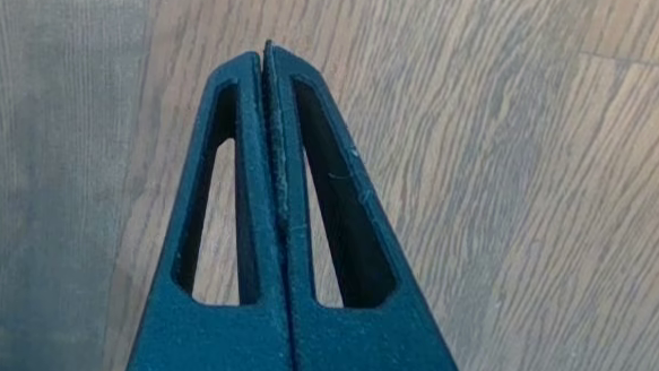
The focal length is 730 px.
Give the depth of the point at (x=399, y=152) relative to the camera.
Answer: Roughly 46.7 centimeters.
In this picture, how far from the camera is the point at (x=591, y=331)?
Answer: I'd estimate 55.3 centimeters.
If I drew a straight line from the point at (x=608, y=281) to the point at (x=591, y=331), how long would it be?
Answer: 4.3 centimeters or so.
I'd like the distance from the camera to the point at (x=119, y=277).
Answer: That's 48.8 centimeters.
